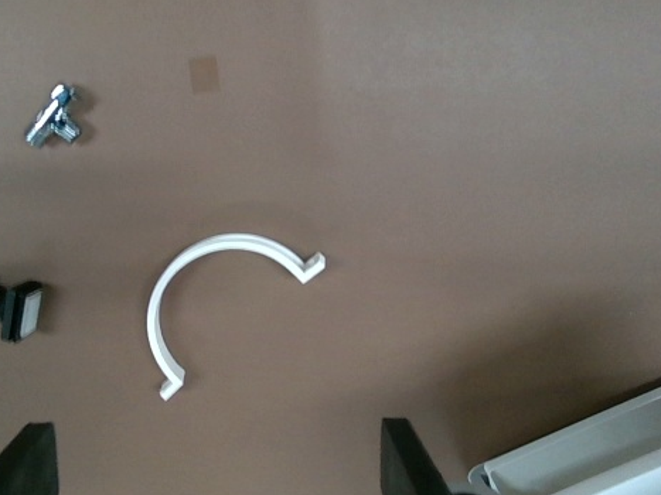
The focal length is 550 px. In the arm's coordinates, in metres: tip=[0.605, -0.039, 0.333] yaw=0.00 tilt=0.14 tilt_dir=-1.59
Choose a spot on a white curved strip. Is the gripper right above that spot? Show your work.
White curved strip: at (266, 246)
Going straight down, the gripper lands at: (245, 208)
Error right in the picture ~ 0.019 m
Error up in the picture ~ -0.031 m
Picture right, in the arm's axes = (cos(yaw), sin(yaw)) = (cos(0.00), sin(0.00)) = (1.000, 0.000)
Picture up, in the arm's axes = (-sin(yaw), cos(yaw)) = (0.000, 1.000)
Move = error right * picture right + error up * picture up = 0.019 * (1.000, 0.000) + (-0.031) * (0.000, 1.000) = (0.019, -0.031) m
Target = tip + move = (0.605, -0.039) + (0.019, -0.031) = (0.624, -0.070) m
Distance to move = sqrt(0.019**2 + (-0.031)**2) = 0.036 m
Lined up (within 0.02 m)? 0.036 >= 0.02, so no
